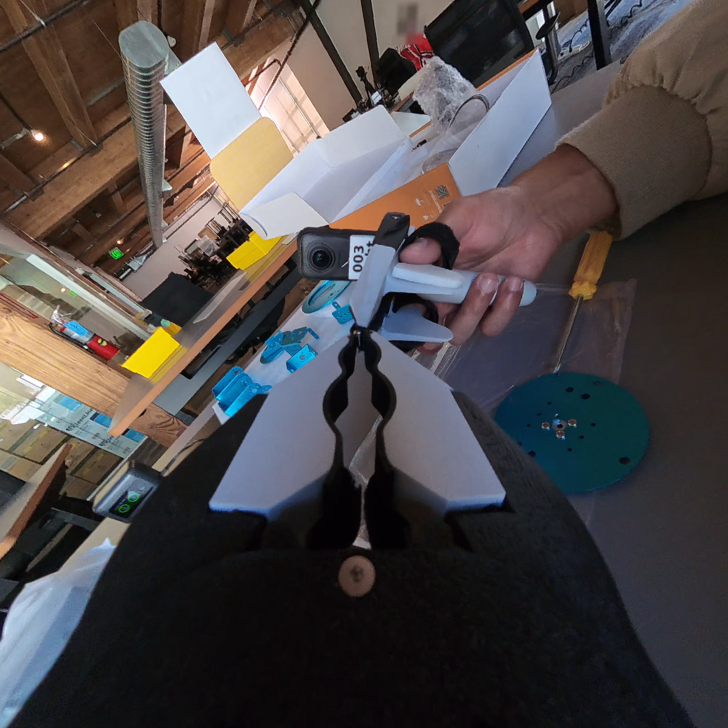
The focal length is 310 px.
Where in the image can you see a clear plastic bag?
(598, 323)

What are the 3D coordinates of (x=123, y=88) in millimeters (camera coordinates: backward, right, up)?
(-4777, -3762, 4302)

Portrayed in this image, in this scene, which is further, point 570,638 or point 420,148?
point 420,148

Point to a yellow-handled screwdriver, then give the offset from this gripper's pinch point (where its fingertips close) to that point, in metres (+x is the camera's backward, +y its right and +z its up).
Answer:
(589, 264), offset (-0.086, 0.176, 0.064)

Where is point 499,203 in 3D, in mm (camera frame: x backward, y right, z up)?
(-217, 96, 115)

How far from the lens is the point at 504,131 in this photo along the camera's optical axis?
45.7cm

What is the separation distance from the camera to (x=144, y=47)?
3121mm

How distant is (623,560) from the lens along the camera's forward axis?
0.138 metres

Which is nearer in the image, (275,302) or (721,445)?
(721,445)

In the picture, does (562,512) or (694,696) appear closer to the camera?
(562,512)

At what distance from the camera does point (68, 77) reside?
11.808 feet

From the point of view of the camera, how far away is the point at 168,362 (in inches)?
48.72

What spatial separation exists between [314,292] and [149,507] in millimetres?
551

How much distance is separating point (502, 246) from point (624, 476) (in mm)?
165

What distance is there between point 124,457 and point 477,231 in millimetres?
4531

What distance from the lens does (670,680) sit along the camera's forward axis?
112mm

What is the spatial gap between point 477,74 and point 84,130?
5.808m

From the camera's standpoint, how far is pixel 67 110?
4.110m

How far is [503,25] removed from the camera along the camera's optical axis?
160.7 cm
